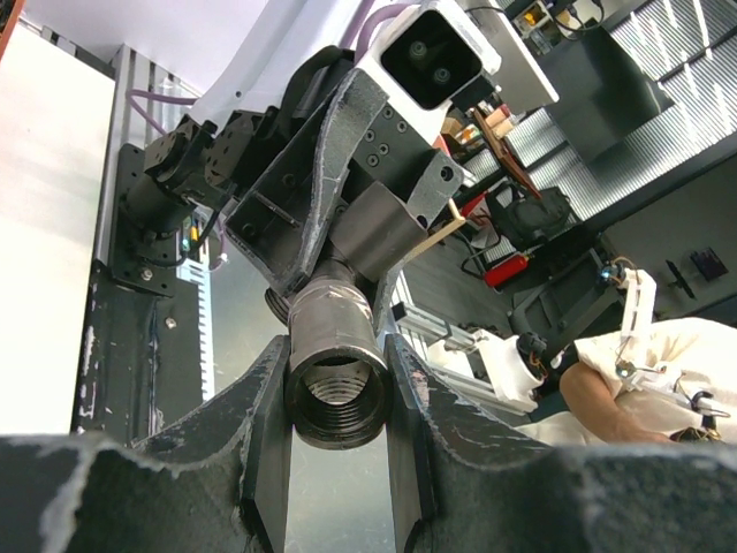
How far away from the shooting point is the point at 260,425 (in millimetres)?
80

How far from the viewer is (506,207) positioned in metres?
4.113

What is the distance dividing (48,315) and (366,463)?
38.9 centimetres

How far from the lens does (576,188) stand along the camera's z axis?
418.4 centimetres

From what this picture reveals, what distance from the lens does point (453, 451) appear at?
0.211 ft

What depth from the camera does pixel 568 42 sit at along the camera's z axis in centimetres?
427.4

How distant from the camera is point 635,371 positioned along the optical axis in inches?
34.06

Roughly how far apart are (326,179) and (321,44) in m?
0.209

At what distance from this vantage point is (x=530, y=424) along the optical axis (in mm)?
1102

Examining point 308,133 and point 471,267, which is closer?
point 308,133

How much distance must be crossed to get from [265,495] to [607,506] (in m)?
0.056

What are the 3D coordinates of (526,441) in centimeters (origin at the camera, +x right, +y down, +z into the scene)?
(2.2, 2.3, 7.0)

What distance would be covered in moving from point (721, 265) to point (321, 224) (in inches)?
167.07

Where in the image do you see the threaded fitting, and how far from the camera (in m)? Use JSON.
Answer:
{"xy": [337, 346], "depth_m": 0.114}

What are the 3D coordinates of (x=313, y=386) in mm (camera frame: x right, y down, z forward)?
(-13, 27, 120)

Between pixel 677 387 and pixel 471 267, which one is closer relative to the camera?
pixel 677 387

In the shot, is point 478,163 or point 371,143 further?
point 478,163

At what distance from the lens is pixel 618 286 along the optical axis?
874mm
